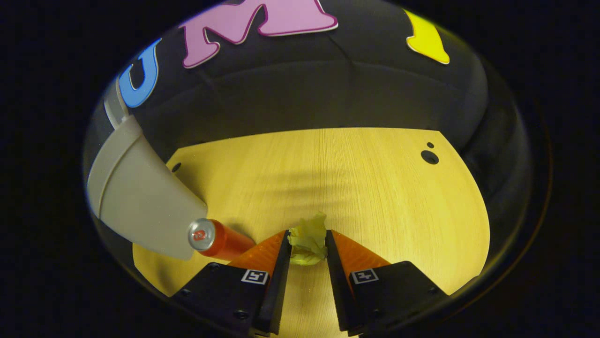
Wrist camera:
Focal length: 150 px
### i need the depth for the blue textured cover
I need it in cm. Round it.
no blue textured cover in view

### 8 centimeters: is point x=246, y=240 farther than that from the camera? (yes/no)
yes

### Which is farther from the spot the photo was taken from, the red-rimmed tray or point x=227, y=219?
not found

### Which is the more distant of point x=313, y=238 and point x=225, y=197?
point x=225, y=197

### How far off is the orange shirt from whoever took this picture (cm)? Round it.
orange shirt not found

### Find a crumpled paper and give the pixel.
x=308, y=244

